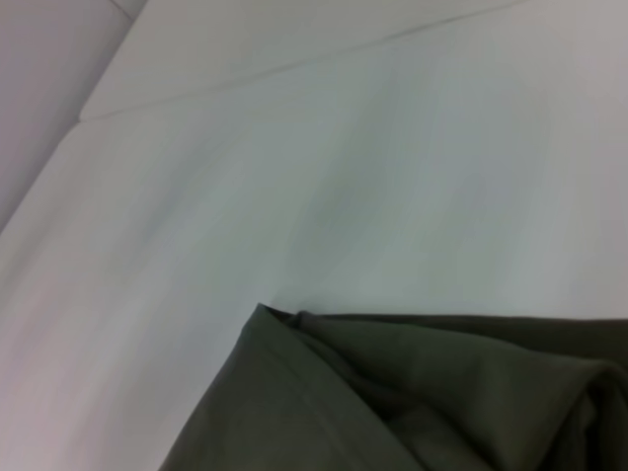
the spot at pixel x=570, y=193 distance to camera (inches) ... 11.6
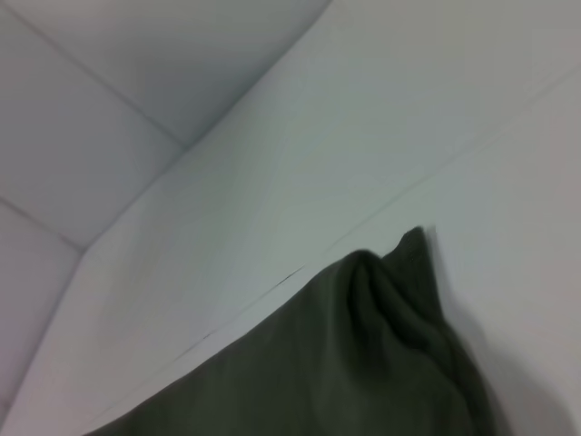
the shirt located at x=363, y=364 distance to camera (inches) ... 11.6
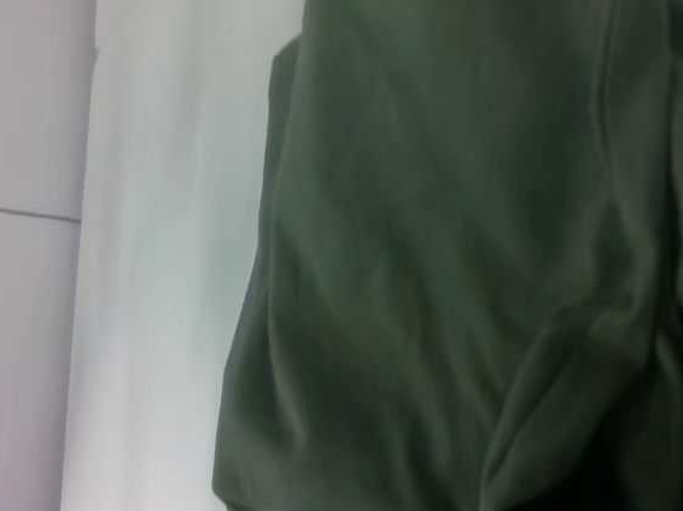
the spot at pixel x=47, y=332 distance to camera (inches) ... 35.6
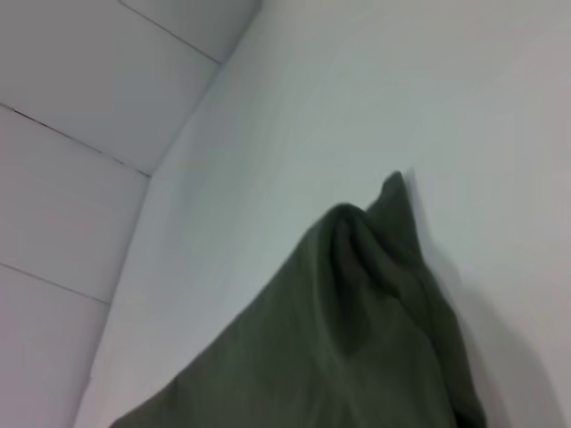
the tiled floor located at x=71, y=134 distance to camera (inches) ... 51.5
